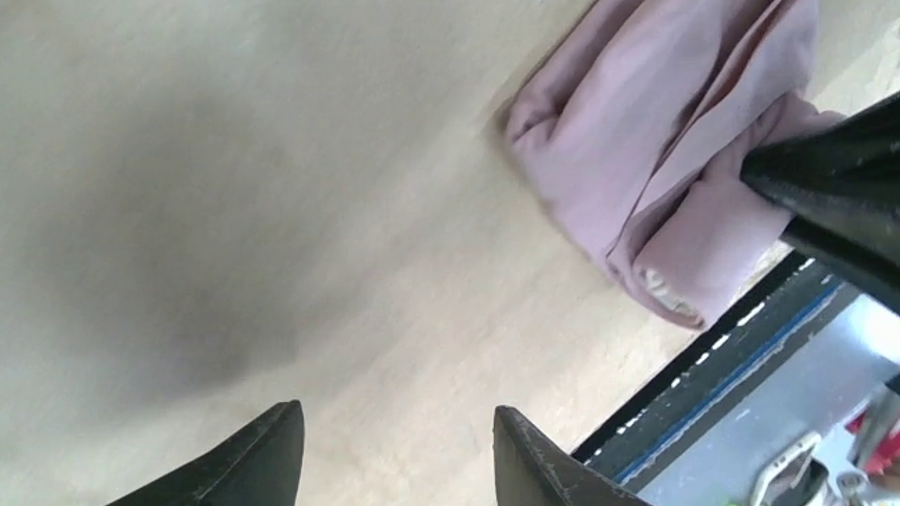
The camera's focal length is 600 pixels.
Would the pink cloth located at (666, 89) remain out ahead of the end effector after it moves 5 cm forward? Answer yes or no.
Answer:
yes
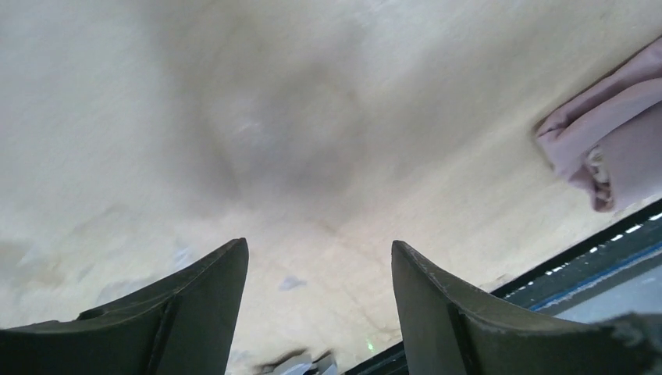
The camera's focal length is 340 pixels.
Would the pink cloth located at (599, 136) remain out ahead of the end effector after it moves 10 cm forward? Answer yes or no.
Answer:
no
